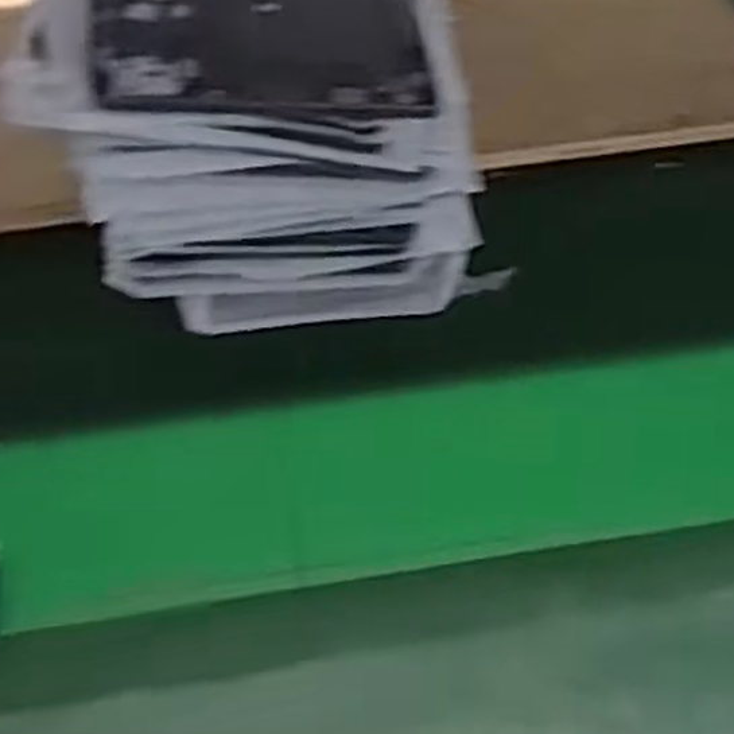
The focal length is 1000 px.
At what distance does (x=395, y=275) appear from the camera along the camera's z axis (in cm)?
63.4

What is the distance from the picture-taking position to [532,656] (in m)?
0.490

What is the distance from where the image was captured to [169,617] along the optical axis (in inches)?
20.45

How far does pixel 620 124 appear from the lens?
0.743m

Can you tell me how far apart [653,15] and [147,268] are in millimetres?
396

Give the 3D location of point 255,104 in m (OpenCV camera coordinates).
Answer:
(-0.052, -0.126, 0.519)

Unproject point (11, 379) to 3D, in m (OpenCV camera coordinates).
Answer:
(-0.278, 0.014, 0.846)

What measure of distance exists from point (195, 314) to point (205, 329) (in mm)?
10

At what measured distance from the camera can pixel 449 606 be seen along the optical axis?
1.685ft

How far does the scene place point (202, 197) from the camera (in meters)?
0.567

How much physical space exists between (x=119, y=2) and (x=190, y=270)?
0.469 ft

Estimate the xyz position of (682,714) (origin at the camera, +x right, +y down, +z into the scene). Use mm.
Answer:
(157, 173, 466)

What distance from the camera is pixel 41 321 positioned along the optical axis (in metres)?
0.851

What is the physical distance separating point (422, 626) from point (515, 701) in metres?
0.063

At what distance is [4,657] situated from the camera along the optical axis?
0.502 meters

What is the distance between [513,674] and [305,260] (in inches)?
10.93

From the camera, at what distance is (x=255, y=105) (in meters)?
0.519
